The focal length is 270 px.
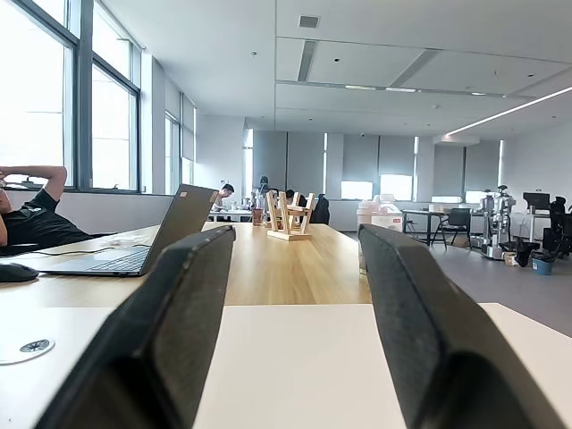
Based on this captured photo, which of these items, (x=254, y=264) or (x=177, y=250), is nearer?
(x=177, y=250)

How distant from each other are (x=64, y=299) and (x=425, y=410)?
1.803ft

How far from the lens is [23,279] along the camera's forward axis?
522 mm

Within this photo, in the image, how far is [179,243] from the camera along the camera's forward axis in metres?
0.077

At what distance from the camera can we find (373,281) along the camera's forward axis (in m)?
0.088

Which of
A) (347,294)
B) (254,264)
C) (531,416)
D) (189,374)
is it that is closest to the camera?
(531,416)

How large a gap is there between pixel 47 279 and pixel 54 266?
0.080 metres

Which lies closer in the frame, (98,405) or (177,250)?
(98,405)

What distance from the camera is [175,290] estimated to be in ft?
0.203

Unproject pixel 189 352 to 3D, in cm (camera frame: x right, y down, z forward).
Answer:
(-2.5, 3.1, 6.8)

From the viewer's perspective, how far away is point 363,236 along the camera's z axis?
96 millimetres

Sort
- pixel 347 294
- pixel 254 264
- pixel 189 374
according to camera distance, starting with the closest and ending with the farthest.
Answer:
pixel 189 374, pixel 347 294, pixel 254 264

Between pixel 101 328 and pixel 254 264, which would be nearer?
pixel 101 328

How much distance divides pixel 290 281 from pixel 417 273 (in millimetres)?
534

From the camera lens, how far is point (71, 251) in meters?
0.789

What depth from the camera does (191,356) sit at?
0.069 m

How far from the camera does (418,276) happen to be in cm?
6.4

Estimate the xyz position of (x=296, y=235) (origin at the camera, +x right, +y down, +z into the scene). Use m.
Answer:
(0.032, 0.041, 1.219)

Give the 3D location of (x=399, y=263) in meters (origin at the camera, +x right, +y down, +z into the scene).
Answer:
(0.027, 0.009, 0.067)

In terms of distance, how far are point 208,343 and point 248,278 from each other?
0.529m

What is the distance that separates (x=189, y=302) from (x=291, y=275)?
0.568 metres

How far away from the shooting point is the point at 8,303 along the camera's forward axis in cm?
41.2
